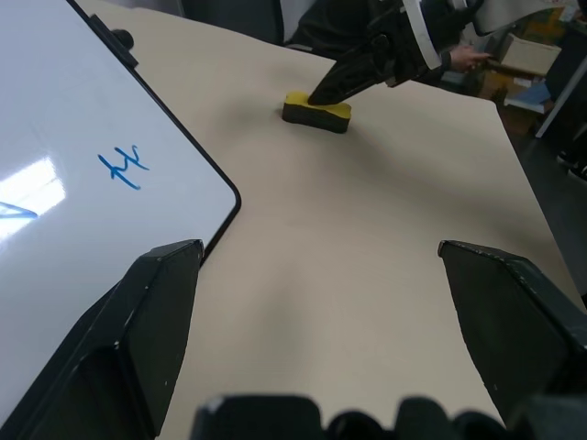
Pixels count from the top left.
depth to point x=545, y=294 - 6.6 cm.
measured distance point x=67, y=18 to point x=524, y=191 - 38.9 cm.
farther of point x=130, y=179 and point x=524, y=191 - Point x=524, y=191.
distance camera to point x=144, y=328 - 6.4 cm.
